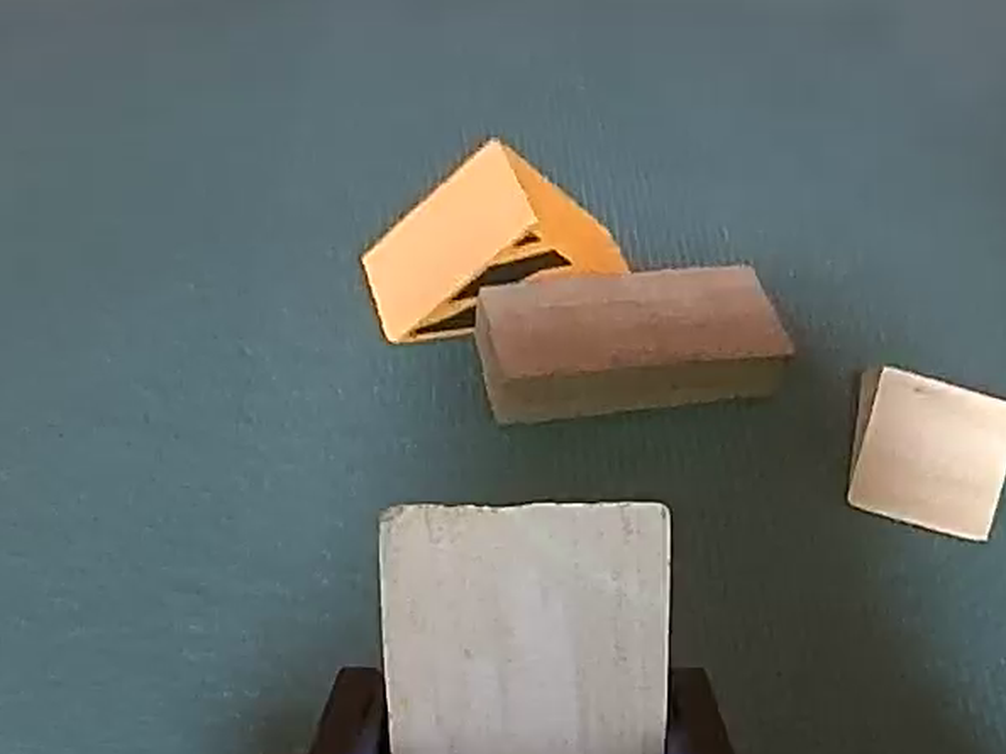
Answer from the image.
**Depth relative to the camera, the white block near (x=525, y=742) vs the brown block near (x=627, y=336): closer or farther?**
Closer.

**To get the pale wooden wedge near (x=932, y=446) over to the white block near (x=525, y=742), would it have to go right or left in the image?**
Left.

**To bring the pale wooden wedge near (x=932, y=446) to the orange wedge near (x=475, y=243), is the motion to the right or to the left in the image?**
Left.

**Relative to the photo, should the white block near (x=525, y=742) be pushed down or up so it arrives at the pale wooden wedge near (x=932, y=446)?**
Up.

